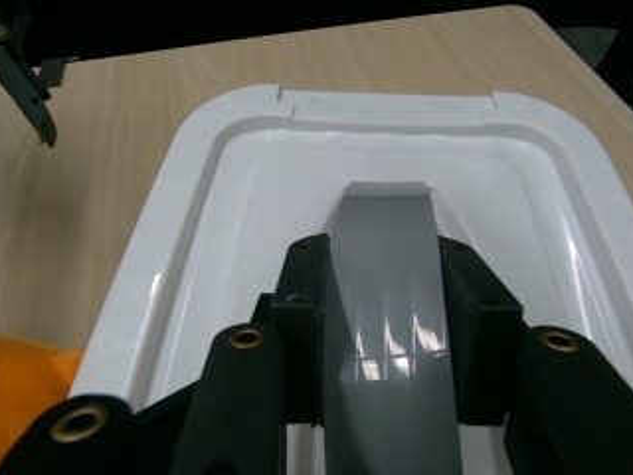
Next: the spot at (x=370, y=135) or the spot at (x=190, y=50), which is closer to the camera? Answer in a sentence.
Of the spot at (x=370, y=135) and the spot at (x=190, y=50), nearest the camera position is the spot at (x=370, y=135).

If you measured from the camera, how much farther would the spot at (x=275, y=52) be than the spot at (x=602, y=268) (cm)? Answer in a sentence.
Subtracting the depth of the spot at (x=602, y=268) from that of the spot at (x=275, y=52) gives 31.0 cm.

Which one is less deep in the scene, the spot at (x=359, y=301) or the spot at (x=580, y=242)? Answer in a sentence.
Depth-wise, of the spot at (x=359, y=301) and the spot at (x=580, y=242), the nearer is the spot at (x=359, y=301).

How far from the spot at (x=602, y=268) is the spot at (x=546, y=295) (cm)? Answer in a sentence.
Going straight from the spot at (x=546, y=295) to the spot at (x=602, y=268) covers 1.8 cm.

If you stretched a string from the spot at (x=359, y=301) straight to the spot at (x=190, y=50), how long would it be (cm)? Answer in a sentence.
In the real scene, the spot at (x=359, y=301) and the spot at (x=190, y=50) are separated by 43.5 cm, point to point.

